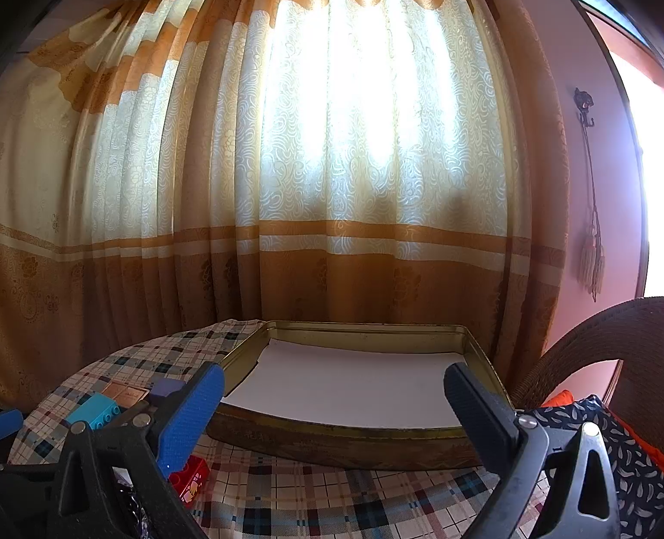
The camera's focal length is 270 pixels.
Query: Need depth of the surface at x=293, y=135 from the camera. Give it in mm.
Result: It's 539 millimeters away.
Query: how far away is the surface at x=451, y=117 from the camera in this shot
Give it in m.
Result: Roughly 0.487 meters.
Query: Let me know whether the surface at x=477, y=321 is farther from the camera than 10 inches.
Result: Yes
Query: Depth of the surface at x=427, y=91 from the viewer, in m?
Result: Roughly 0.454 meters from the viewpoint.
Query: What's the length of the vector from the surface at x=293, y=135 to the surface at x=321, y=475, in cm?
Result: Straight line: 60.4 centimeters.
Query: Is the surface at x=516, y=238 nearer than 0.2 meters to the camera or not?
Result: No
